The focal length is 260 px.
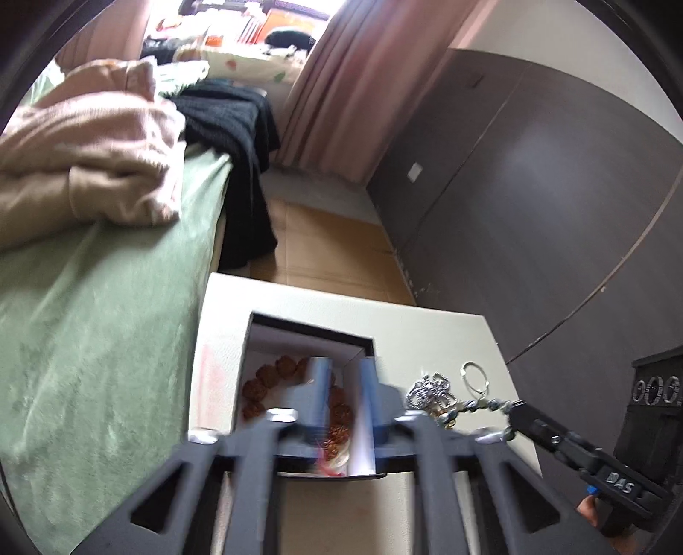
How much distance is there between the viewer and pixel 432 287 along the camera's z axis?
40.30 inches

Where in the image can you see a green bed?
(107, 342)

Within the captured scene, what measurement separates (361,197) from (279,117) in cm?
70.8

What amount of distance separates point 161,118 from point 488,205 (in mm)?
967

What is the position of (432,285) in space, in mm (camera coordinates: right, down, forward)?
(360, -43, 1025)

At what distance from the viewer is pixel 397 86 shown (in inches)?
41.89

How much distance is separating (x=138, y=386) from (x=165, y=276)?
0.123 meters

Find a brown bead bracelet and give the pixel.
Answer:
[265,380]

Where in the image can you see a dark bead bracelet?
(483, 404)

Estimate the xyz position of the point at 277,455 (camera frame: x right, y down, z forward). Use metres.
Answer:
(-0.018, 0.043, 0.061)

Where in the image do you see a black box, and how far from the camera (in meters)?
(256, 337), 0.195 meters

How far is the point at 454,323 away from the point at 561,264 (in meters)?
0.480

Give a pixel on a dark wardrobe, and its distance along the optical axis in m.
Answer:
(534, 192), 0.622 m

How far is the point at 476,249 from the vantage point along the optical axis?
2.756ft

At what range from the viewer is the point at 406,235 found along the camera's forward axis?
4.032ft

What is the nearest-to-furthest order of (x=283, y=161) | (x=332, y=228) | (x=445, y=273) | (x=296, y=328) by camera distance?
1. (x=296, y=328)
2. (x=445, y=273)
3. (x=332, y=228)
4. (x=283, y=161)

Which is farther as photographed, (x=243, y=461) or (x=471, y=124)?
(x=471, y=124)

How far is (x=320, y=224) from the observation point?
3.918 feet

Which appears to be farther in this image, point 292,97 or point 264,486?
point 292,97

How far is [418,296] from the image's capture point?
1.096m

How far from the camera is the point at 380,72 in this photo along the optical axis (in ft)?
3.295

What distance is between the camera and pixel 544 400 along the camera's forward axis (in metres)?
0.524

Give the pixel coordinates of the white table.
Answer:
[427,325]
